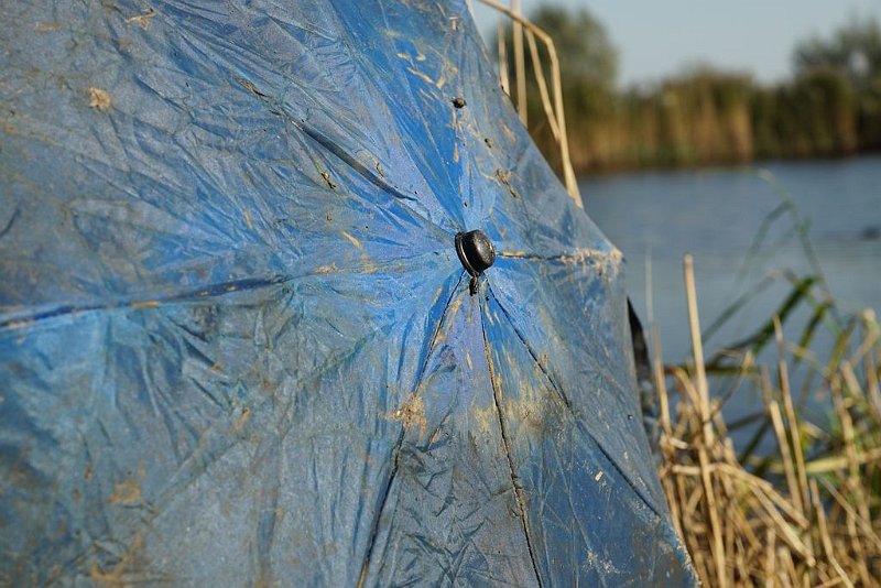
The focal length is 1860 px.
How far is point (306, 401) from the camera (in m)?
2.397
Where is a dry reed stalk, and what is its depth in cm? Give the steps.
Position in the image: (792, 414)
Opposite edges: (774, 317), (805, 513)
Span in the image = √((805 − 774)² + (513 − 317)²) = 198 px
Real span ≈ 40.0 cm
Depth = focal length × real span / span in the image = 1860 × 40.0 / 198 = 375.8 cm
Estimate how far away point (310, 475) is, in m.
2.380
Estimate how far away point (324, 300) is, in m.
2.444
